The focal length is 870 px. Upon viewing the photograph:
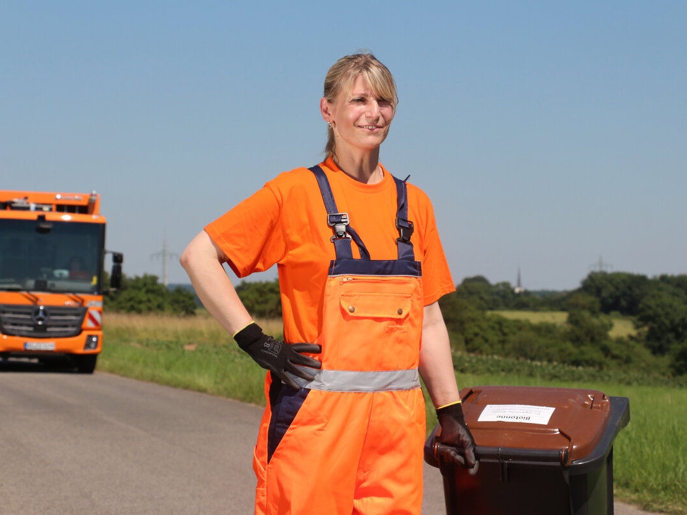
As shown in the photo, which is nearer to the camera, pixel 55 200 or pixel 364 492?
pixel 364 492

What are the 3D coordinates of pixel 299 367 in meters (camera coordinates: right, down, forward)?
(-0.13, 0.32, 2.55)

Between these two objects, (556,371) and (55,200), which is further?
(556,371)

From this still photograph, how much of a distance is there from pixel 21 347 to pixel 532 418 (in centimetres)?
1421

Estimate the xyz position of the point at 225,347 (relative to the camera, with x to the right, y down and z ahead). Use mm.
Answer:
(-3757, 2849, 27567)

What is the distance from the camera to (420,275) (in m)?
2.67

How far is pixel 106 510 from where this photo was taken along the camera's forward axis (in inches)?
219

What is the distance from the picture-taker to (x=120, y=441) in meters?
8.15

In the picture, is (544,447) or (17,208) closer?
(544,447)

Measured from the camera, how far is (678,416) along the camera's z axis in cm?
980

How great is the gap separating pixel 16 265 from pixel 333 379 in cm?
1459

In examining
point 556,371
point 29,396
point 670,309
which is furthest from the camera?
point 670,309

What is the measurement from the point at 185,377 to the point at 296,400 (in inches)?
446

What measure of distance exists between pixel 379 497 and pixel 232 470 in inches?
175

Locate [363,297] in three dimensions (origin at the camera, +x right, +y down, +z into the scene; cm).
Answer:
(6, 11, 252)

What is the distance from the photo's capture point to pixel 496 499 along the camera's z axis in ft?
10.4

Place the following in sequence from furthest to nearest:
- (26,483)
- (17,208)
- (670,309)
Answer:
(670,309) → (17,208) → (26,483)

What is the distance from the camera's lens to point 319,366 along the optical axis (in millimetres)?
2533

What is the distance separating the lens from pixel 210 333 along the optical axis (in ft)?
99.7

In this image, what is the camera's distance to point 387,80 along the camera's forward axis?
110 inches

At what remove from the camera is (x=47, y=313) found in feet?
52.5

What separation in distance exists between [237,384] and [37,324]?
5792 mm

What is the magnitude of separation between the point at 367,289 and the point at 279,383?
0.41 m
